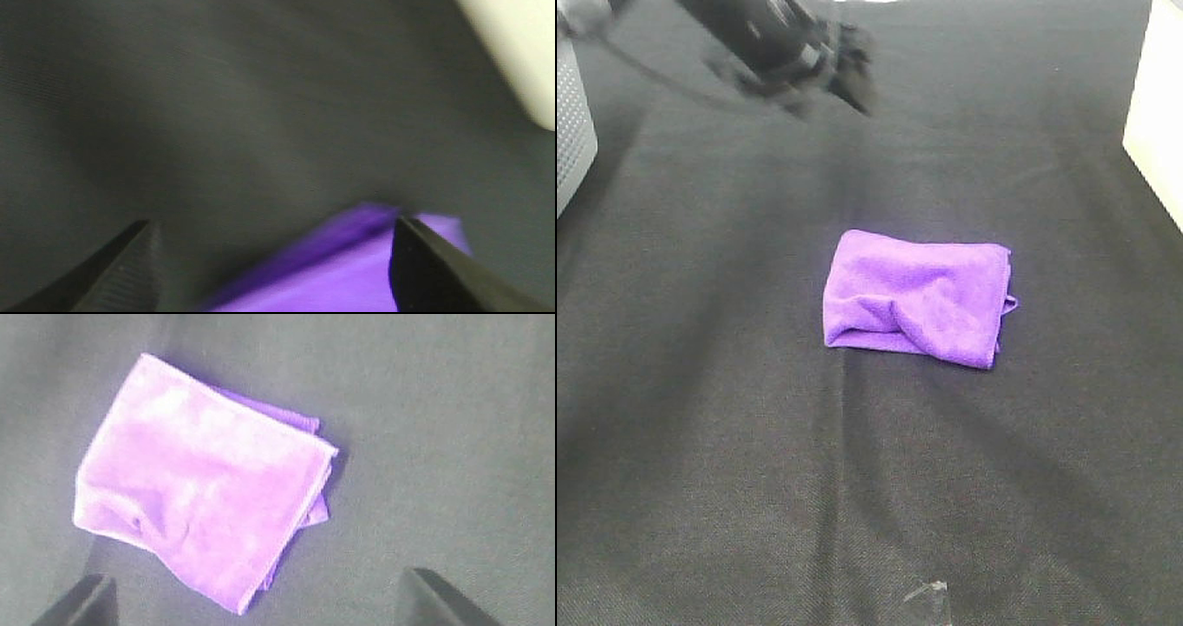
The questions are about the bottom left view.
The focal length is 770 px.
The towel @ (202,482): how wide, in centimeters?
14.4

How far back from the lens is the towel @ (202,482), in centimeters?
47.7

